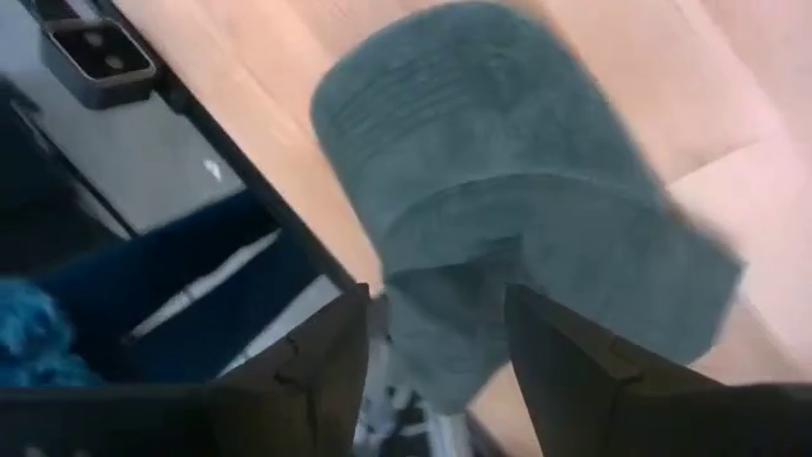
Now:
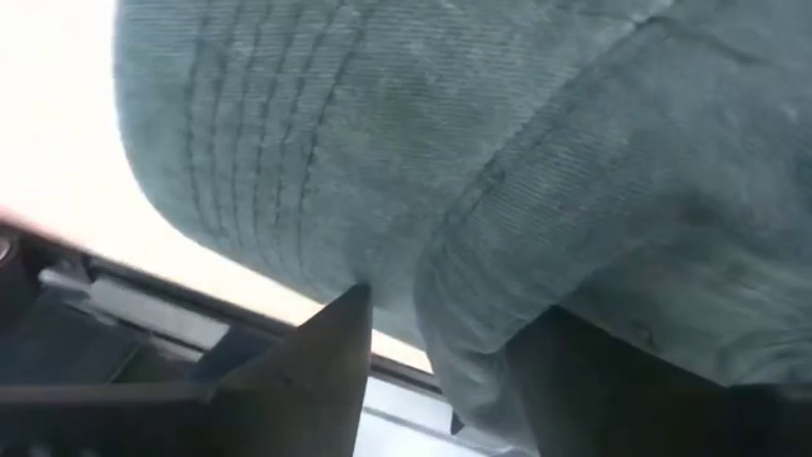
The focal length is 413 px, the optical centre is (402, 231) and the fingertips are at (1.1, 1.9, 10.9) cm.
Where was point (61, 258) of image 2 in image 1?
[171, 88]
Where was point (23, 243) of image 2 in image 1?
[160, 70]
